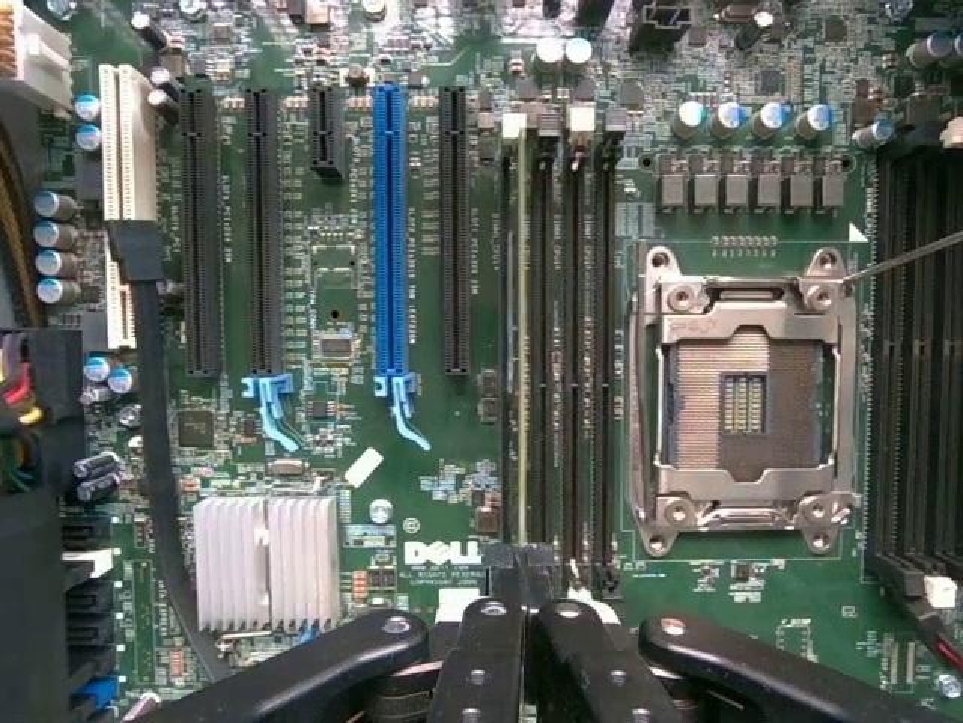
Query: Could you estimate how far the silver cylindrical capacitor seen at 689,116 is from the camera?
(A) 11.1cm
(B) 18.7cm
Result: (B) 18.7cm
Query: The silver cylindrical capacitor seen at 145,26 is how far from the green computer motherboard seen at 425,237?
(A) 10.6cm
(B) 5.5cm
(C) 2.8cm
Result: (A) 10.6cm
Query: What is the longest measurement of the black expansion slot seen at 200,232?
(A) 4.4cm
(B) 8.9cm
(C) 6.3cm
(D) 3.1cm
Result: (B) 8.9cm
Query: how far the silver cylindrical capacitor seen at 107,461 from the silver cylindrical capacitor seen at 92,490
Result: 1.0cm
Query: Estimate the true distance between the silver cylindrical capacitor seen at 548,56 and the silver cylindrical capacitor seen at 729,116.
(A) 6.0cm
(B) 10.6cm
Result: (A) 6.0cm
